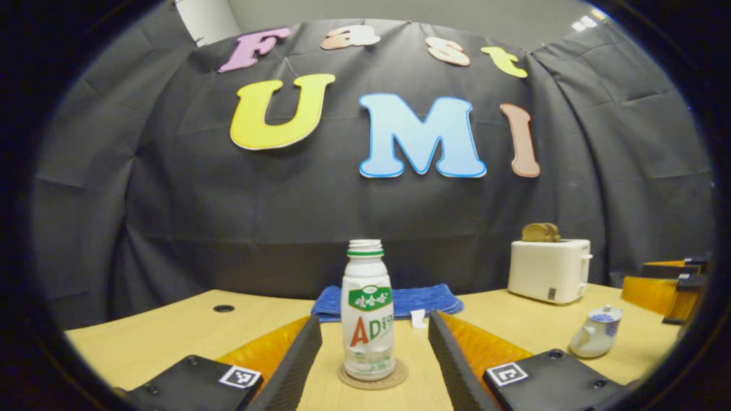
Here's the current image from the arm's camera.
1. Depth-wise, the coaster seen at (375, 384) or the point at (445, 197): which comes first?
The coaster seen at (375, 384)
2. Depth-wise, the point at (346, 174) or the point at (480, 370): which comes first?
The point at (480, 370)
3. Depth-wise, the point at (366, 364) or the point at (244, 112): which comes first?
The point at (366, 364)
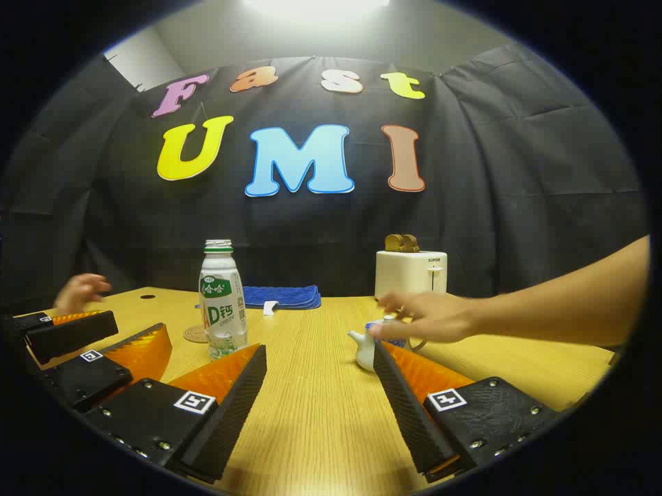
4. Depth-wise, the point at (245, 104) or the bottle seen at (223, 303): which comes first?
The bottle seen at (223, 303)
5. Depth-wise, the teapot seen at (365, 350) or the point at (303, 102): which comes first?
The teapot seen at (365, 350)
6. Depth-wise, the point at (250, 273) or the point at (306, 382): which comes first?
The point at (306, 382)
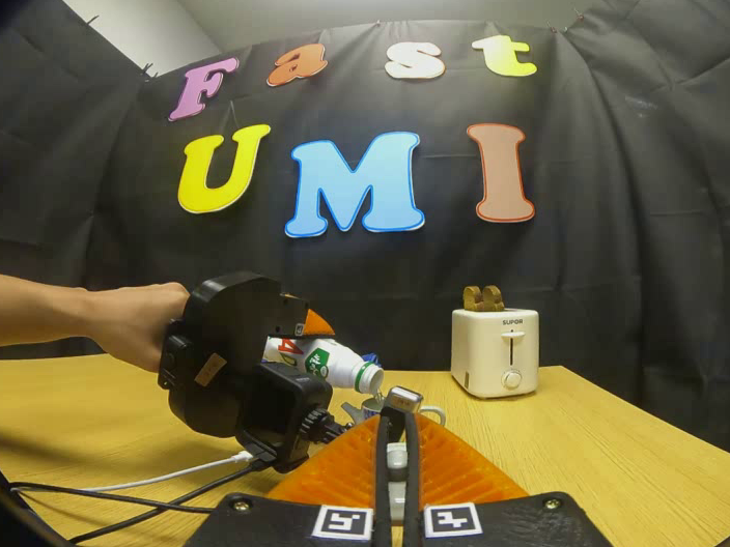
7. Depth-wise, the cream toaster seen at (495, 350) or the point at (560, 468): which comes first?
The point at (560, 468)
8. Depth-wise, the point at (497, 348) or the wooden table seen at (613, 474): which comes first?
The wooden table seen at (613, 474)
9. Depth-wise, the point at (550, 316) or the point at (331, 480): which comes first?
The point at (331, 480)
